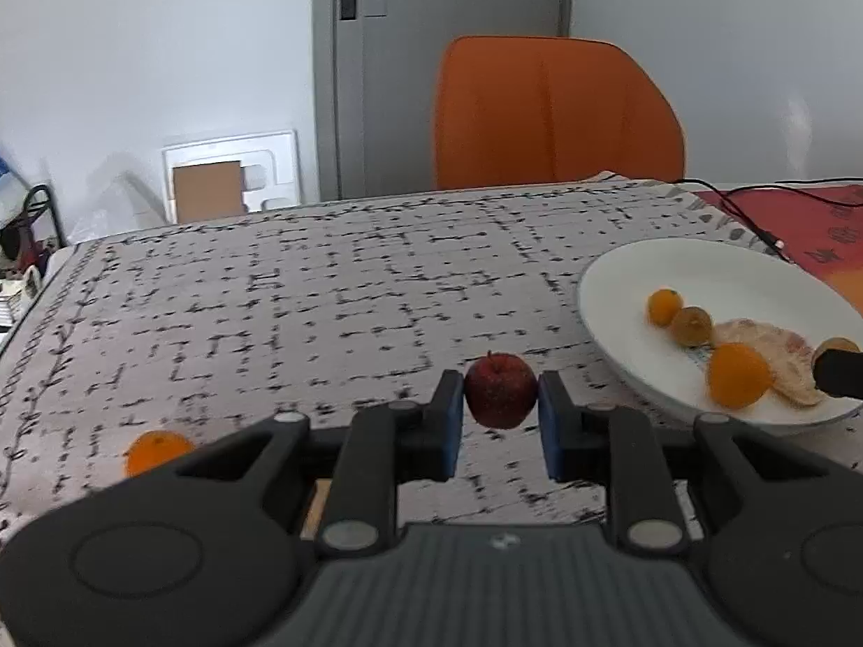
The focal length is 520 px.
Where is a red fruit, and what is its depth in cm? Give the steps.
Location: (499, 384)
Edges: (497, 428), (503, 353)
Span in the image = √((503 - 497)² + (428 - 353)²) = 75 px
Real span ≈ 2.1 cm
Depth = focal length · real span / span in the image = 520 · 2.1 / 75 = 14.6 cm
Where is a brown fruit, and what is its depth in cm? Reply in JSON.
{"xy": [689, 328], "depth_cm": 31.3}
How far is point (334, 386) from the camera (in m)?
0.275
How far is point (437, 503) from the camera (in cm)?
21.7
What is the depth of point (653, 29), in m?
1.329
